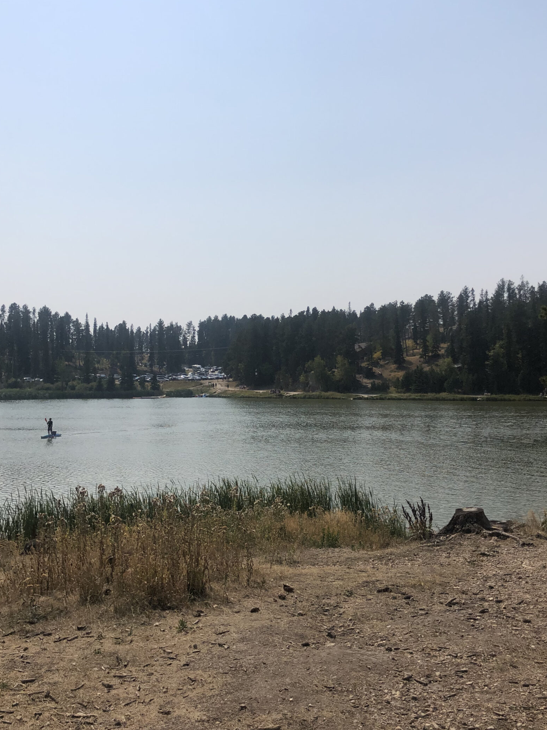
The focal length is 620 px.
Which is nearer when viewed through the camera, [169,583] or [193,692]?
[193,692]

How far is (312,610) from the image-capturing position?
22.1 feet

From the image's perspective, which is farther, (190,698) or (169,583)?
(169,583)

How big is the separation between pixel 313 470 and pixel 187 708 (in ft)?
83.4

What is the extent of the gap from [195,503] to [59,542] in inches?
85.7

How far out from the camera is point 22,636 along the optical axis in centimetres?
577

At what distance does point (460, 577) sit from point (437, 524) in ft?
33.2

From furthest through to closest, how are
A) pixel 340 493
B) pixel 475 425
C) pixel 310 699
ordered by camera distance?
1. pixel 475 425
2. pixel 340 493
3. pixel 310 699

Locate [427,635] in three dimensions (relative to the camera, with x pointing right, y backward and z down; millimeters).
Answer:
(1444, -5918, 2530)

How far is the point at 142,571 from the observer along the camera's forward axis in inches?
271

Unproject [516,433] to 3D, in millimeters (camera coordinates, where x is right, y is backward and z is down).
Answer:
(18927, -48573, 5339)

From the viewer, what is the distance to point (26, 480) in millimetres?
29067

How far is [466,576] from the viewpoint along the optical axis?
27.7ft

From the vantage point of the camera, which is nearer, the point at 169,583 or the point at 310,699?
the point at 310,699

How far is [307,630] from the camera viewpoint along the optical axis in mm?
6026

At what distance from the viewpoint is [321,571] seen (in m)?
8.85

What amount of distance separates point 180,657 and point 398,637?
79.2 inches

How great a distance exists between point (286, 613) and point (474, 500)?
1733cm

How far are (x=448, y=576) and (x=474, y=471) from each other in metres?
23.0

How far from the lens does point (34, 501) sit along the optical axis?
19674 mm

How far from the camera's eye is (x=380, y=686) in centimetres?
478

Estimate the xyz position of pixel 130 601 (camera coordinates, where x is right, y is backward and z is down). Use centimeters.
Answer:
(-150, -661, 249)

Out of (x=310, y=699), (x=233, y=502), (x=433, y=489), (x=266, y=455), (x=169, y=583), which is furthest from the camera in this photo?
(x=266, y=455)
